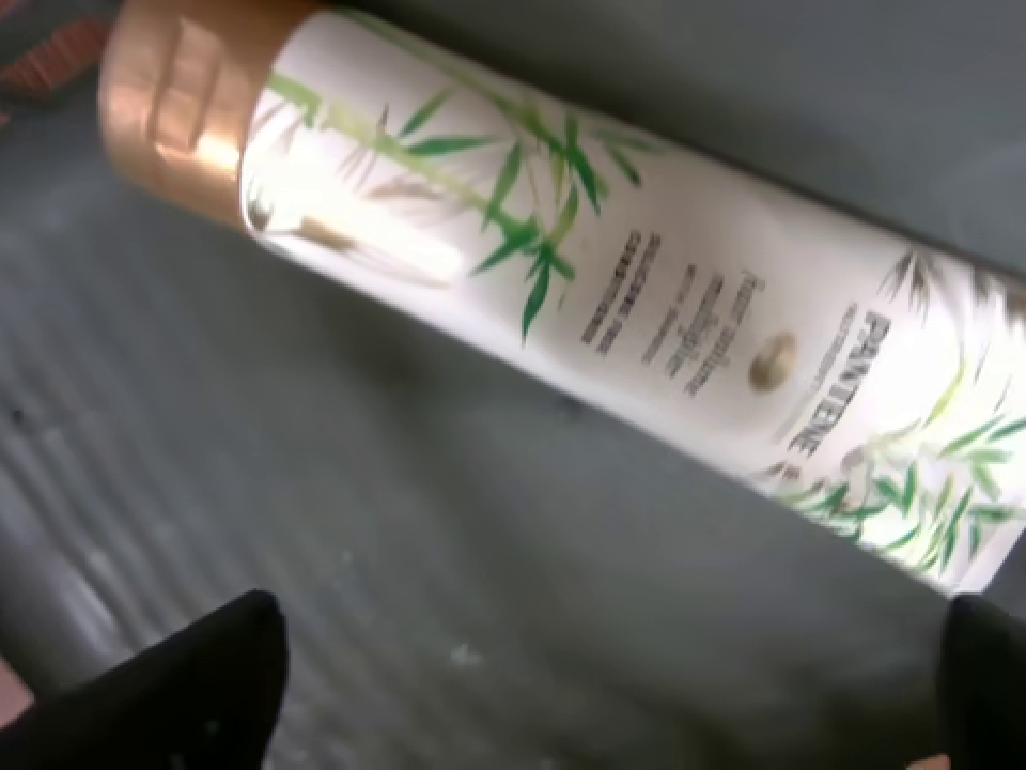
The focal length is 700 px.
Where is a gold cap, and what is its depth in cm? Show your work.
Pixel: (193, 50)
Opposite edges: (105, 54), (256, 107)
Size in pixels = √((256 − 105)² + (107 − 54)²) = 160 px
True size ≈ 2.6 cm
Distance = focal length × true size ÷ size in pixels = 700 × 2.6 ÷ 160 = 11.4 cm
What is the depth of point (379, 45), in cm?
12.4
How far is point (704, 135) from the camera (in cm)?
15.7
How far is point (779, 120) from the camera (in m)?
0.155
